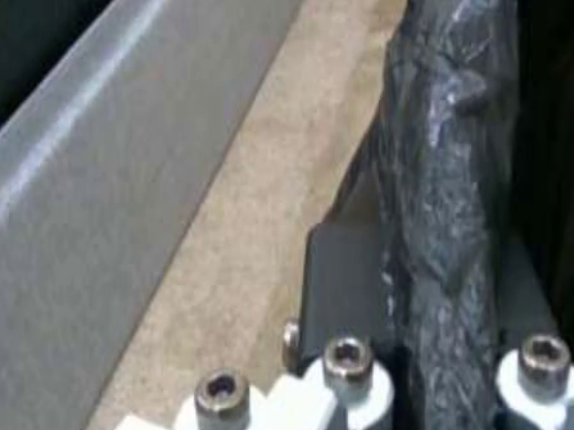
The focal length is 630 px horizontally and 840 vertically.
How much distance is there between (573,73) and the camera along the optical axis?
161 millimetres

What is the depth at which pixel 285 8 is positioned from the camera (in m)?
0.88

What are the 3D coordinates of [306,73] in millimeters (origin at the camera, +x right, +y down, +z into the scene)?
(27, -139, 828)

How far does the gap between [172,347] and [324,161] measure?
23.8 cm

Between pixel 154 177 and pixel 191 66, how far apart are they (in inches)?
4.13

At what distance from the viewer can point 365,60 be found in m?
0.82

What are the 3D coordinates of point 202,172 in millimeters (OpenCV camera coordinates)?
(-90, -35, 694)

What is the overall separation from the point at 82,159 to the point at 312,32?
17.73 inches

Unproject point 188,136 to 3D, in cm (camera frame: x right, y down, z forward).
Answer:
(-9.9, -6.0, 65.9)

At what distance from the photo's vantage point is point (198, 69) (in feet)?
2.20

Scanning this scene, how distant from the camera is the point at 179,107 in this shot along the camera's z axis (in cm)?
63.9

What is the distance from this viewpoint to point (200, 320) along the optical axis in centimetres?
60.5

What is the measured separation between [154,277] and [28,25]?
0.668 feet

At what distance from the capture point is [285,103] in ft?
2.61

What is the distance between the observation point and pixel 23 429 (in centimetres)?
47.1

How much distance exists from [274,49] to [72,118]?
0.40 meters

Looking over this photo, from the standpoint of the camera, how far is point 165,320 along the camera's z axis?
2.000 ft
